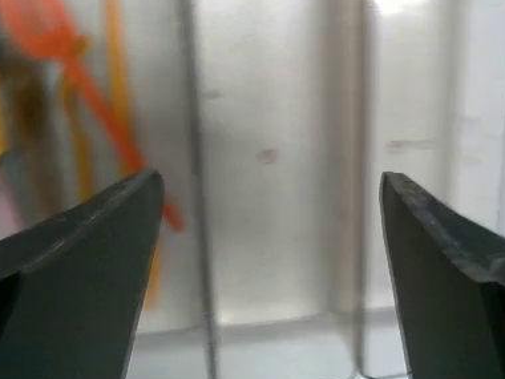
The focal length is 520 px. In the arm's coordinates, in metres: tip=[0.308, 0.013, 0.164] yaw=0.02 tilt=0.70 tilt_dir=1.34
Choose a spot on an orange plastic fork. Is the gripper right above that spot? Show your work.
Orange plastic fork: at (29, 7)
Where the gripper would land: (225, 100)
Error right in the picture ≈ -0.082 m
Error up in the picture ≈ 0.051 m
Picture right, in the arm's axes = (cos(yaw), sin(yaw)) = (cos(0.02), sin(0.02)) = (1.000, 0.020)
Picture up, in the arm's axes = (-sin(yaw), cos(yaw)) = (-0.020, 1.000)
Move = error right × picture right + error up × picture up = -0.082 × (1.000, 0.020) + 0.051 × (-0.020, 1.000) = (-0.083, 0.049) m
New position = tip + move = (0.308, 0.013) + (-0.083, 0.049) = (0.225, 0.062) m
Distance to move = √((-0.083)² + 0.049²) = 0.096 m
Lined up (within 0.02 m)? 0.096 ≥ 0.02, so no
